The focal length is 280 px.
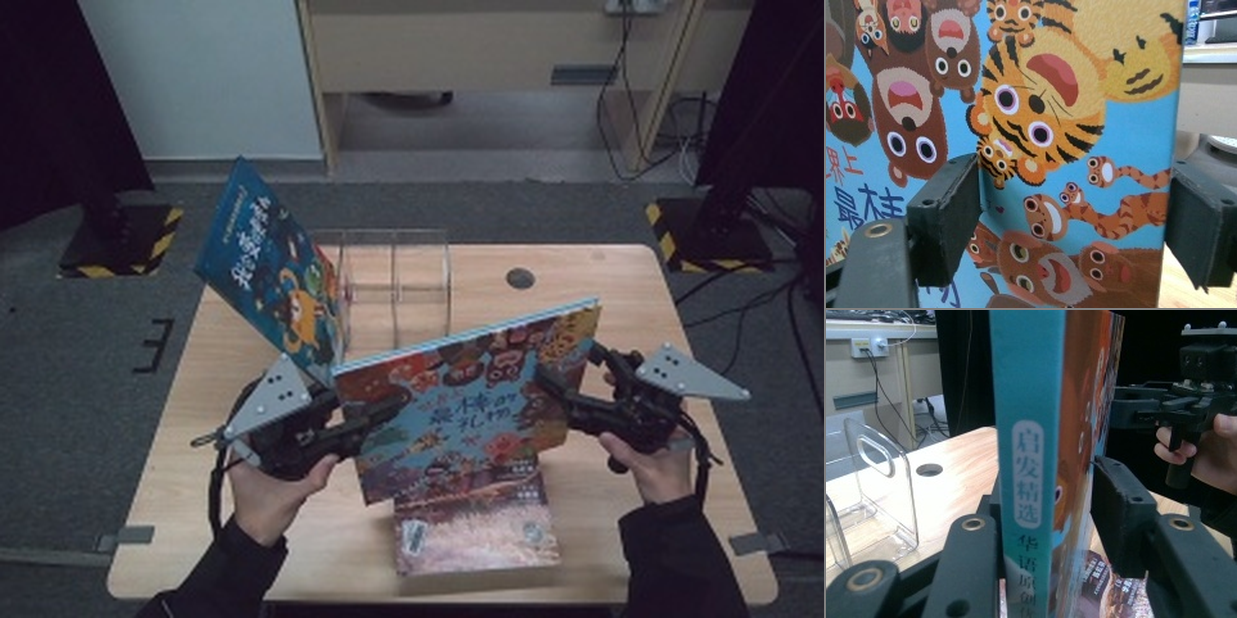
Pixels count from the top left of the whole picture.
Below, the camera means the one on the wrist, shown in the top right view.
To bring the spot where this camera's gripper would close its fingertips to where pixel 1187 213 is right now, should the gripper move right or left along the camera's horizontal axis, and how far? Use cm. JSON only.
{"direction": "right", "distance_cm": 3.5}

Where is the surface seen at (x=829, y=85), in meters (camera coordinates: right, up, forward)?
(-0.121, 0.041, 0.170)

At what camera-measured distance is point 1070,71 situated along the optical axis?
0.08m

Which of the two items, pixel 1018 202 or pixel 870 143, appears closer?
pixel 1018 202

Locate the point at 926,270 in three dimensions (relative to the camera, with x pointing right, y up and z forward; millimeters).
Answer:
(-29, -33, 79)

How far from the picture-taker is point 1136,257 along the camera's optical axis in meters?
0.09

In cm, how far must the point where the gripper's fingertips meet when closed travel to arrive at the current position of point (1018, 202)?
2.2

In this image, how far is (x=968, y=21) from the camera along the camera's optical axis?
9.4 cm

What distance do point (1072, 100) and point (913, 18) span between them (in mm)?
71

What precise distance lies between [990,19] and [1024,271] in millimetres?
106

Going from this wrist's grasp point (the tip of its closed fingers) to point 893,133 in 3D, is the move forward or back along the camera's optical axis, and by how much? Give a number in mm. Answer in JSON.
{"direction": "forward", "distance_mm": 40}

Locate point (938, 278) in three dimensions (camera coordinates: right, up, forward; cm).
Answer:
(-2.6, -3.6, 8.0)

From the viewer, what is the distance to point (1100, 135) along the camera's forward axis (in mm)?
85

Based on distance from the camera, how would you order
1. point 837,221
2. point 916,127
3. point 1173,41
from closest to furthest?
point 1173,41 < point 916,127 < point 837,221

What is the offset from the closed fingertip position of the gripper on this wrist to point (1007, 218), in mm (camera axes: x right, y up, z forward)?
(-22, -22, 9)

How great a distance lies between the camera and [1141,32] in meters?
0.07

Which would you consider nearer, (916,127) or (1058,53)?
(1058,53)

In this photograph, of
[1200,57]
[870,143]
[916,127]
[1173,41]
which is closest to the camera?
[1173,41]

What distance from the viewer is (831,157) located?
0.19 meters

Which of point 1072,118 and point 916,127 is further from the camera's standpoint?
point 916,127

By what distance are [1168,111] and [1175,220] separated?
0.121 ft

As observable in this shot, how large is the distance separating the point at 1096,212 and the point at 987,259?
78mm

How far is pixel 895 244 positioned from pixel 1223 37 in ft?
5.82

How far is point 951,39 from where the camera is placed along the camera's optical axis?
0.10m

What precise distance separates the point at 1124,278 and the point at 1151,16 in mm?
82

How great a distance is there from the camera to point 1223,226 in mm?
72

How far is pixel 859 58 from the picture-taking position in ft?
0.47
